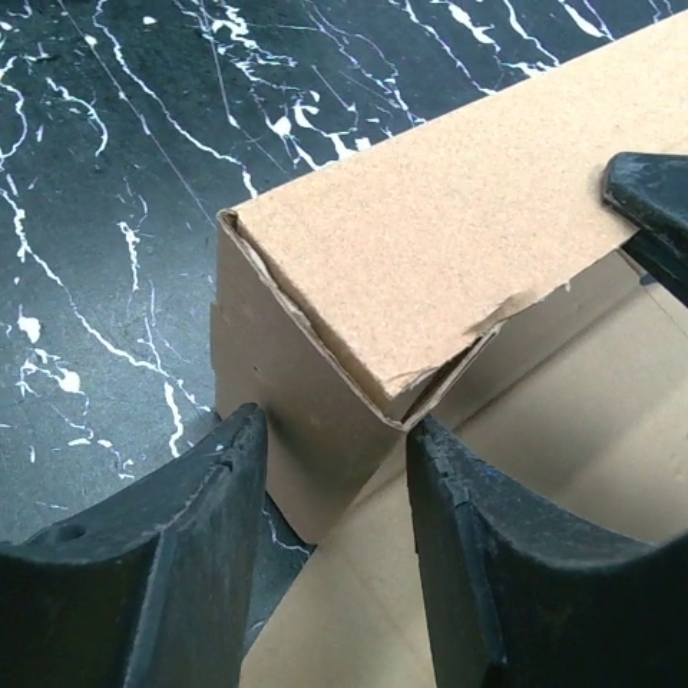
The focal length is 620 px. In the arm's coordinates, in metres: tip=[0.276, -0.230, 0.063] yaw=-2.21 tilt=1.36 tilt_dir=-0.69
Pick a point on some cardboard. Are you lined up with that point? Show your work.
Cardboard: at (394, 251)
Spot straight below the gripper: (334, 423)
Error right in the picture ≈ 0.001 m
Error up in the picture ≈ 0.018 m
Picture right, in the arm's axes = (cos(yaw), sin(yaw)) = (cos(-2.21), sin(-2.21)) = (-0.597, -0.803)
Picture up, in the arm's axes = (-sin(yaw), cos(yaw)) = (0.803, -0.597)
Move = error right × picture right + error up × picture up = 0.001 × (-0.597, -0.803) + 0.018 × (0.803, -0.597) = (0.014, -0.012) m
Goal = tip + move = (0.276, -0.230) + (0.014, -0.012) = (0.290, -0.242) m
Distance to move = √(0.014² + (-0.012)²) = 0.018 m
Lined up (within 0.02 m)? 0.018 < 0.02, so yes
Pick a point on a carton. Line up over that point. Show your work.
Carton: at (433, 293)
Spot straight below the gripper: (334, 423)
Error right in the picture ≈ 0.009 m
Error up in the picture ≈ 0.010 m
Picture right, in the arm's axes = (cos(yaw), sin(yaw)) = (cos(-2.21), sin(-2.21)) = (-0.597, -0.803)
Picture up, in the arm's axes = (-sin(yaw), cos(yaw)) = (0.803, -0.597)
Move = error right × picture right + error up × picture up = 0.009 × (-0.597, -0.803) + 0.010 × (0.803, -0.597) = (0.003, -0.013) m
Goal = tip + move = (0.276, -0.230) + (0.003, -0.013) = (0.279, -0.243) m
Distance to move = √(0.003² + (-0.013)²) = 0.013 m
Already lined up (within 0.02 m)? 0.013 < 0.02, so yes
